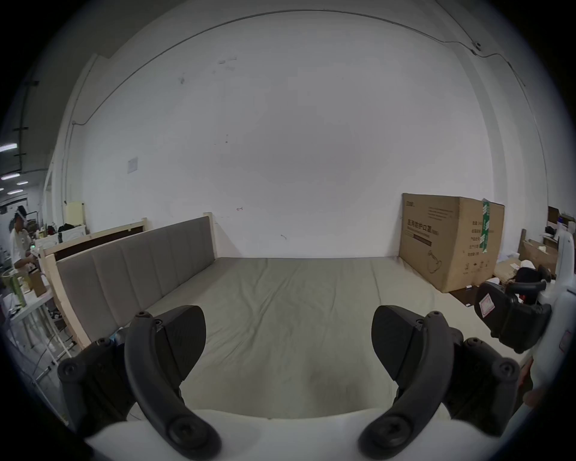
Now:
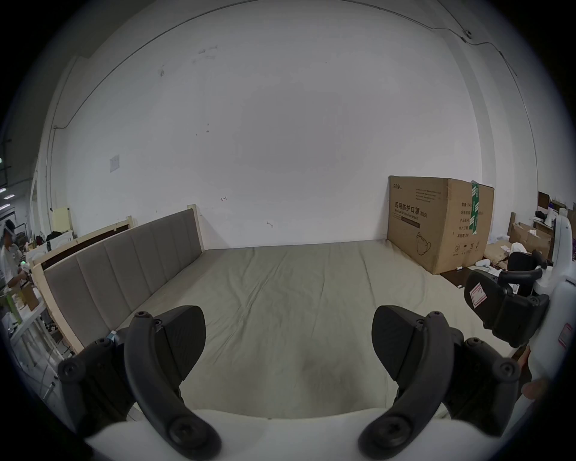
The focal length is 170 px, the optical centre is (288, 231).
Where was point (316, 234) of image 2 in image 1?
[328, 249]
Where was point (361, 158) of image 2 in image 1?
[376, 175]
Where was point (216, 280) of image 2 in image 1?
[228, 288]
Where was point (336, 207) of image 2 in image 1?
[350, 222]
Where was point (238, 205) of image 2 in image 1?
[253, 216]
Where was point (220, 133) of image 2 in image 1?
[239, 144]
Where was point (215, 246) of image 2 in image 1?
[228, 255]
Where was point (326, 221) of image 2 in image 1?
[340, 237]
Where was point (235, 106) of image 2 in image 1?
[255, 118]
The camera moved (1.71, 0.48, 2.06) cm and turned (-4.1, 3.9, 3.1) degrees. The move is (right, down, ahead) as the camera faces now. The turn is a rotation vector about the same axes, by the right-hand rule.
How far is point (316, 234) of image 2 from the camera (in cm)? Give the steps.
In image 1: (328, 249)
Lens distortion: small
Without the rotation = (328, 249) rotated by (4.1, -3.9, -3.1) degrees = (316, 235)
Shift in y = 235 - 234 = 1 px, too small to triangulate
Estimated depth ≈ 125.5 cm
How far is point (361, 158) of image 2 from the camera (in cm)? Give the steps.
In image 1: (376, 175)
Lens distortion: too large to triangulate
Estimated depth ≈ 108.5 cm
